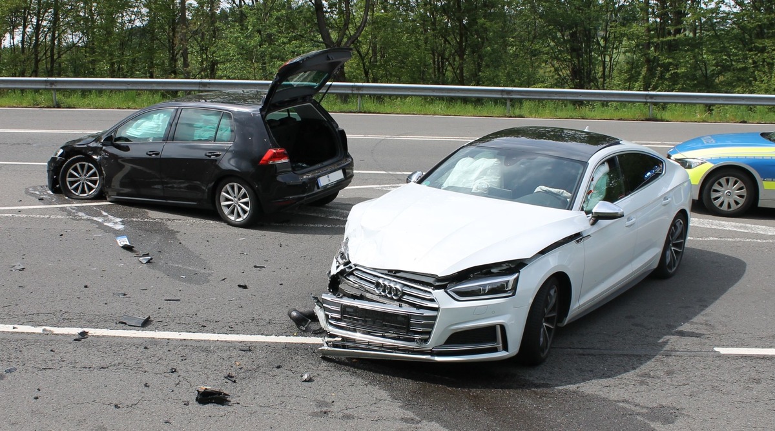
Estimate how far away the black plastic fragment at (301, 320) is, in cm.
580.9
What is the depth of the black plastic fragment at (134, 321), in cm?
585.2
